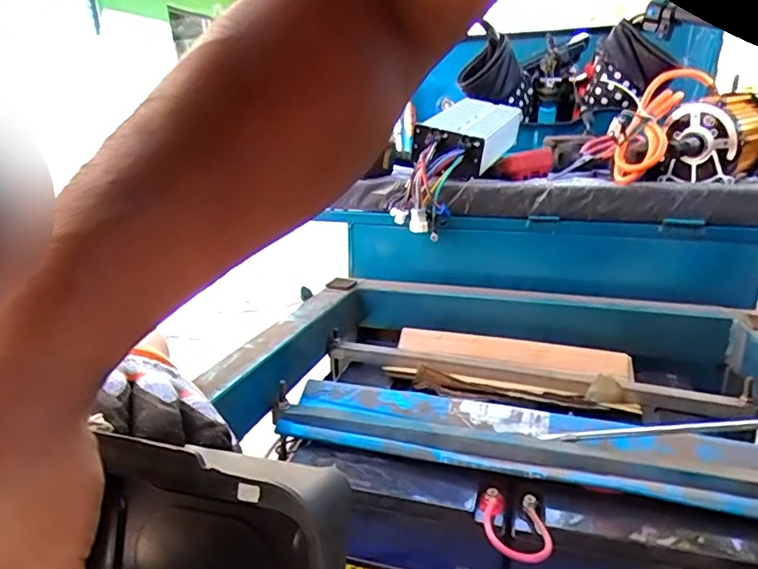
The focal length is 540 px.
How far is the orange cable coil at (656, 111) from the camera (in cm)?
83.3
